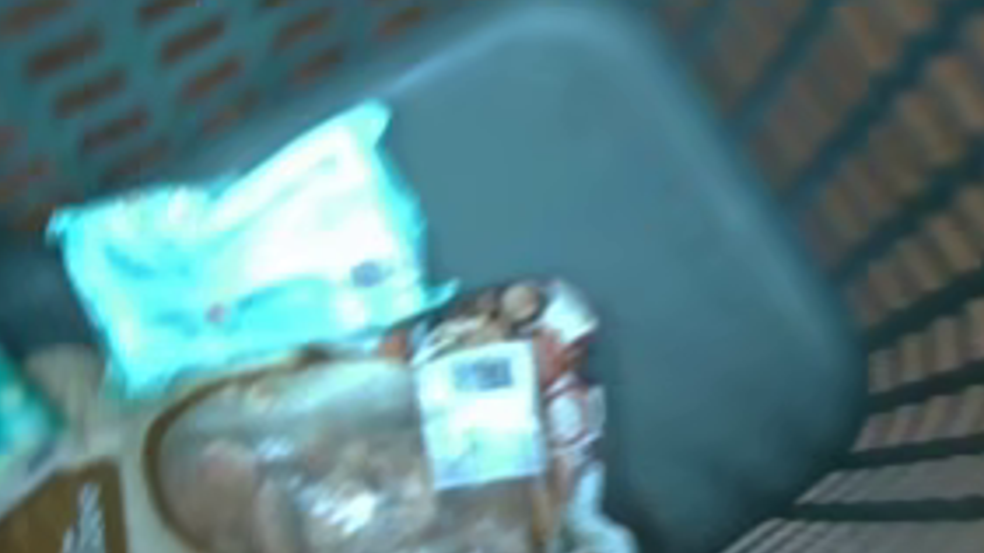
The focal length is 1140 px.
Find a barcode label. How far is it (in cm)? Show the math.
Pixel: (477, 383)
Edge pixels: (472, 347), (490, 482)
Size in pixels = sqrt((490 - 472)^2 + (482 - 347)^2) = 136 px
True size ≈ 5.0 cm
Distance from the camera = focal length * true size / size in pixels = 1140 * 5.0 / 136 = 41.9 cm
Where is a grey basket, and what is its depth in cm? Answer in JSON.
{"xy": [975, 85], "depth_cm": 32.1}
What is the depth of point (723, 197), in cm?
45.4
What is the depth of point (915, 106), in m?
0.35
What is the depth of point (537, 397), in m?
0.41
